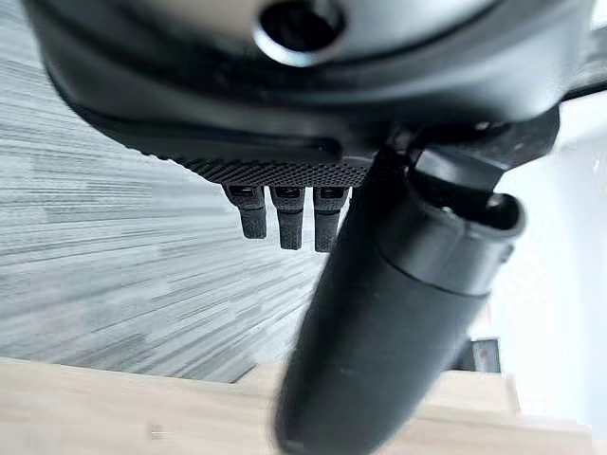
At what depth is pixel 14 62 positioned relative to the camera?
1.922 feet

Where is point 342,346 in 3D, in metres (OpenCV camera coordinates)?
(0.006, 0.025, 0.067)

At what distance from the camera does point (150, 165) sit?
829mm

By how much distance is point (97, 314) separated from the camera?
2.181 feet

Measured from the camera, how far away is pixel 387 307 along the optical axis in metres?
0.061

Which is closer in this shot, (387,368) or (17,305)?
(387,368)

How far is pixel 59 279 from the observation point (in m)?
0.612

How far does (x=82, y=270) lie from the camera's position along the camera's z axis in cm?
65.1

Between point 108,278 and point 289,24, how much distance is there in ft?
2.739

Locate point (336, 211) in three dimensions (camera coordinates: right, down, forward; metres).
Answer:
(0.010, -0.013, 0.144)

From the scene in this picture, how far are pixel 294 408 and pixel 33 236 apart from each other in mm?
769

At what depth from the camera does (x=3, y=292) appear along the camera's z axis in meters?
0.531

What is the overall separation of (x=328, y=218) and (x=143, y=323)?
0.792 m

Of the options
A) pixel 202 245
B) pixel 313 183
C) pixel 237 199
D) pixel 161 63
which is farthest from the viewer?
pixel 202 245

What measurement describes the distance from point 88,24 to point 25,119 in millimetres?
834

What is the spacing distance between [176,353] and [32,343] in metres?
0.331

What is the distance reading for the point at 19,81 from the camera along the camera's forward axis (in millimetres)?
592

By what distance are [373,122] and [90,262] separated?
820 mm

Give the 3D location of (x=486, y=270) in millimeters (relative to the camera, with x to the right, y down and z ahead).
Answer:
(33, 6, 55)

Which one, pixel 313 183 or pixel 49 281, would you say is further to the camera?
pixel 49 281

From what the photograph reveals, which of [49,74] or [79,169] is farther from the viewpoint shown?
[79,169]

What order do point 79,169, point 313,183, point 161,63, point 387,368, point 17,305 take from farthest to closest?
point 79,169 → point 17,305 → point 313,183 → point 387,368 → point 161,63

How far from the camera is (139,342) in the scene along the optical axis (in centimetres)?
73.8
